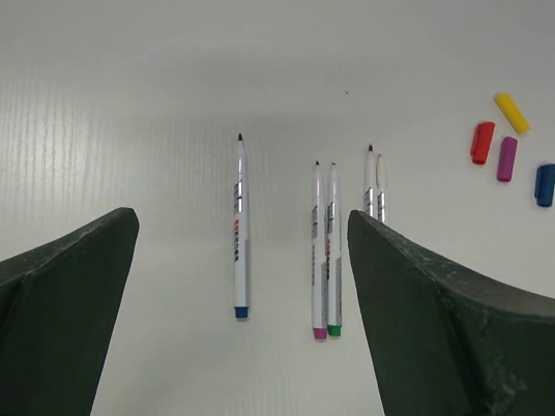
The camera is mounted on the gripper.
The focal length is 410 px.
Which way, up or down in the image, would the blue cap @ [546, 173] have to slide to end up at the pen @ [240, 242]?
down
Quick one: in the image, is the pen @ [240, 242] right of the yellow cap @ [504, 102] or left of it?
left
Is it necessary for the blue cap @ [546, 173] to move right to become aligned with the motionless gripper?
No
From the yellow cap @ [504, 102], which vertical direction in the image leads to the blue cap @ [546, 173]? Say up or down.
down
